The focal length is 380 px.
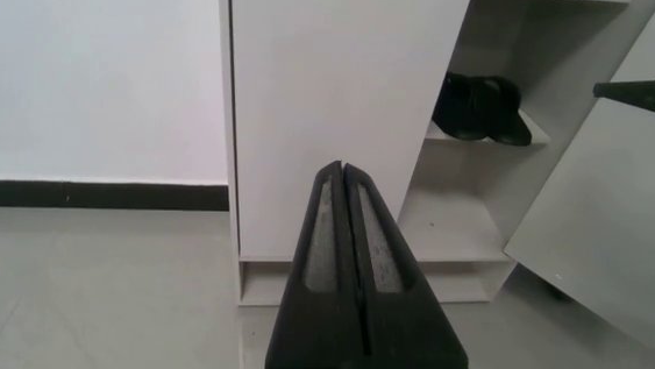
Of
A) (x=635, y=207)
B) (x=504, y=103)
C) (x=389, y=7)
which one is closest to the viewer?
(x=389, y=7)

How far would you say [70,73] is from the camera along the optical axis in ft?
1.68

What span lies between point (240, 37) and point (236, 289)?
1.122 feet

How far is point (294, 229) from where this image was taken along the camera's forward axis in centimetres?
45.9

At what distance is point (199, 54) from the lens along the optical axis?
51.9 cm

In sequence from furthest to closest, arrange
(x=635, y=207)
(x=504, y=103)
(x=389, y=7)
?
1. (x=504, y=103)
2. (x=635, y=207)
3. (x=389, y=7)

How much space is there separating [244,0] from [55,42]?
1.178ft

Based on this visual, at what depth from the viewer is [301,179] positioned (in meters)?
0.41

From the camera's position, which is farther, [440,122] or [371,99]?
[440,122]

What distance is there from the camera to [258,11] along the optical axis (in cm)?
30.3

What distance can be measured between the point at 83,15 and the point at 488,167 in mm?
608

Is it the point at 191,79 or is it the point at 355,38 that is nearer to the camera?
the point at 355,38

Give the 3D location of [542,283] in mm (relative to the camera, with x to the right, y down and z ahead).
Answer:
(377, 174, 674)

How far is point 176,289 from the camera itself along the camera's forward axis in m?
0.55

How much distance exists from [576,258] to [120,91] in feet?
2.11

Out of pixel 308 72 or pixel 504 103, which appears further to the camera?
pixel 504 103

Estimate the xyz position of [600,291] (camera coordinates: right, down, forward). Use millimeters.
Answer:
(319, 125, 449)

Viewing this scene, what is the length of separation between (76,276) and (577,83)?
71.2 cm

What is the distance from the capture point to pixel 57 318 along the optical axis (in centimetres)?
49.0

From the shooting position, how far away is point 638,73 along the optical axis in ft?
1.21

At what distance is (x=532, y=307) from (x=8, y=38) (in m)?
0.87

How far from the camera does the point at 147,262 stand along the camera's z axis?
578 millimetres

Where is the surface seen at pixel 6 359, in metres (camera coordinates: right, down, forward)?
(-0.399, 0.217, 0.442)
